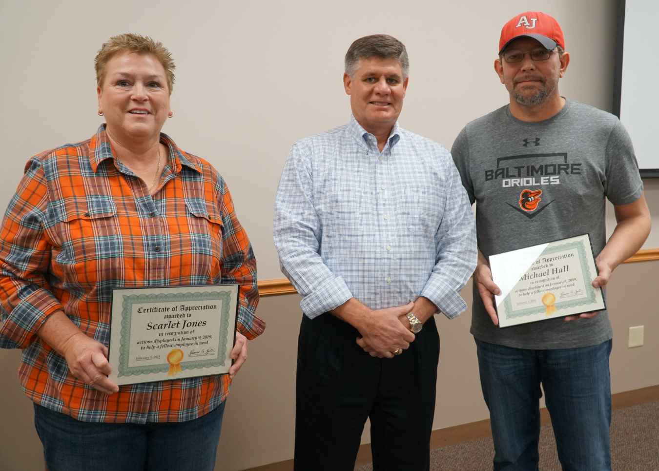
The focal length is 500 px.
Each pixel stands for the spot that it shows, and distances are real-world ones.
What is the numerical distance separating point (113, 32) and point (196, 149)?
1.73 feet

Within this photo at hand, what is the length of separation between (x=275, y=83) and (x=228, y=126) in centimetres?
28

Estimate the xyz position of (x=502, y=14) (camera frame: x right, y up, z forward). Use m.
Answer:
(0.89, 1.14, 2.60)

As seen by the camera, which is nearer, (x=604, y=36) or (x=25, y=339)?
(x=25, y=339)

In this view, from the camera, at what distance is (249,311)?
5.05 feet

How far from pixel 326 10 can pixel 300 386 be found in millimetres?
1605

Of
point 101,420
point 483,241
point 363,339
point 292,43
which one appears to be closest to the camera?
point 101,420

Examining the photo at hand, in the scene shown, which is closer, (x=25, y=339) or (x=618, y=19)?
(x=25, y=339)

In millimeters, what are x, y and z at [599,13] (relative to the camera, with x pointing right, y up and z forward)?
(1494, 1225, 2785)

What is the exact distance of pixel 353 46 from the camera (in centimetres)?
160

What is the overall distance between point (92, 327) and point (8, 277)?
24cm

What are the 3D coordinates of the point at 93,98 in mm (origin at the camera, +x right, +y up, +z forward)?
(-900, 523, 1921)

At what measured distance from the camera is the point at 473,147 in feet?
5.78

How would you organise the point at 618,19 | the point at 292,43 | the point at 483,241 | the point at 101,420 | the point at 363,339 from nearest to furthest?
the point at 101,420, the point at 363,339, the point at 483,241, the point at 292,43, the point at 618,19

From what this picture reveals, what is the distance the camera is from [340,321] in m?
1.53

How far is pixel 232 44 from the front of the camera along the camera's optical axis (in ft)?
6.83

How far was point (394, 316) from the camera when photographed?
1.48 metres

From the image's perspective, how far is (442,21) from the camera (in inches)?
97.7

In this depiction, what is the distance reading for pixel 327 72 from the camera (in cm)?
226

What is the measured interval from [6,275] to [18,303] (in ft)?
0.26

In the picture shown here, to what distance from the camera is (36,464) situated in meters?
1.98

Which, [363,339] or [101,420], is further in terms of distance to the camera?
[363,339]

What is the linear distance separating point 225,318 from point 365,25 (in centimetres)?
161
